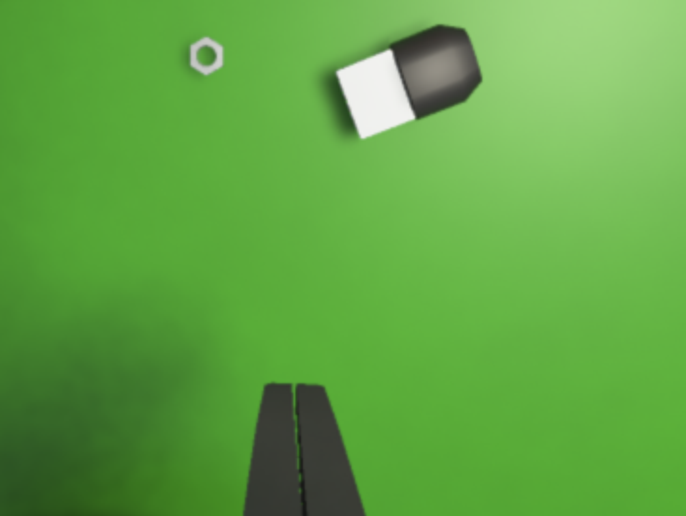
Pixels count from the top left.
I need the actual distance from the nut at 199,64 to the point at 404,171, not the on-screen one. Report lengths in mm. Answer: 71 mm
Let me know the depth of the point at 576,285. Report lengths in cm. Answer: 25.3 cm
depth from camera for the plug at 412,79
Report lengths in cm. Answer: 21.9 cm
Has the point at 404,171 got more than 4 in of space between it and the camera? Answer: Yes
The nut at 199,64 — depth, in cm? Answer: 22.6 cm
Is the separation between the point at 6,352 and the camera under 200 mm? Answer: No
